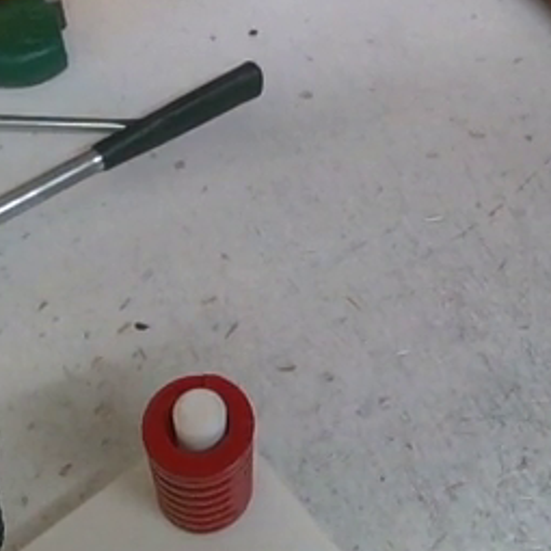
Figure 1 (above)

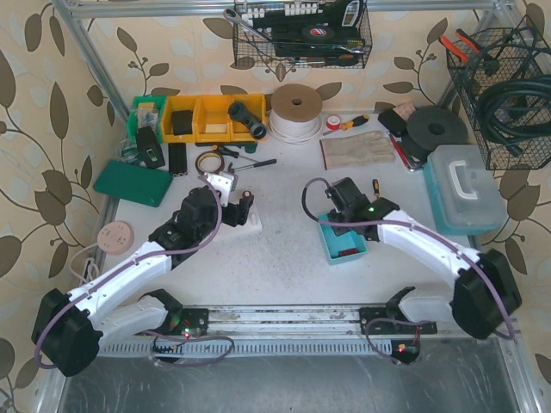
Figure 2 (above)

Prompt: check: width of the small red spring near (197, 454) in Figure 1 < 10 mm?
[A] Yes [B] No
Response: B

